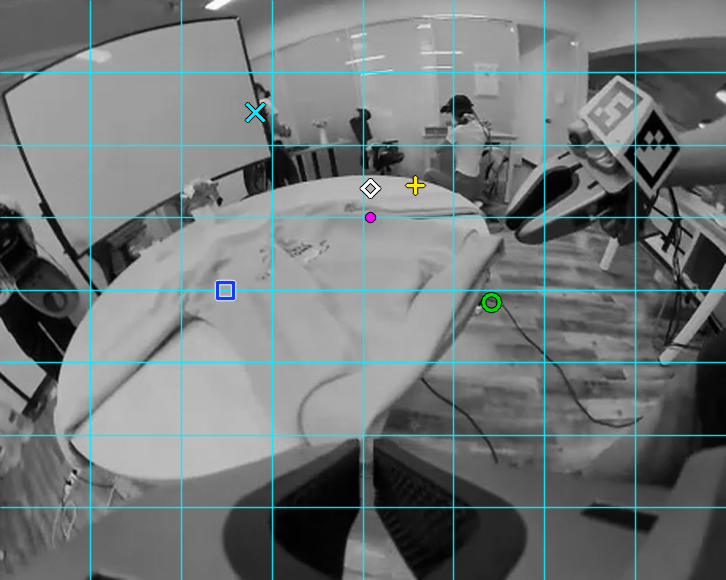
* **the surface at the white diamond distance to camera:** 67.1 cm
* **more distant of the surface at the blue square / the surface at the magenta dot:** the surface at the magenta dot
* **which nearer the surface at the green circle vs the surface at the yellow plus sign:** the surface at the yellow plus sign
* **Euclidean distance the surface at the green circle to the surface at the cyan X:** 172.5 cm
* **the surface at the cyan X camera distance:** 116.9 cm
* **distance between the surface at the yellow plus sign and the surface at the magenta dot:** 32.9 cm
